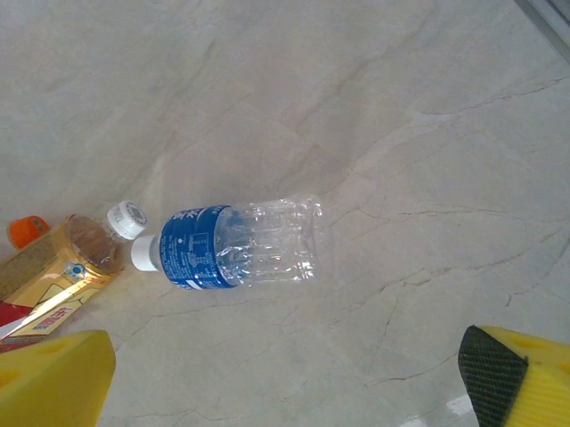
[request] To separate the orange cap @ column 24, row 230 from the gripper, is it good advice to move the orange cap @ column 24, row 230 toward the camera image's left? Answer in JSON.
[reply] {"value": "yes"}
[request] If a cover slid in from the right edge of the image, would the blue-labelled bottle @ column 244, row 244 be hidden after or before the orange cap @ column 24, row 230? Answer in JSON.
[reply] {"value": "before"}
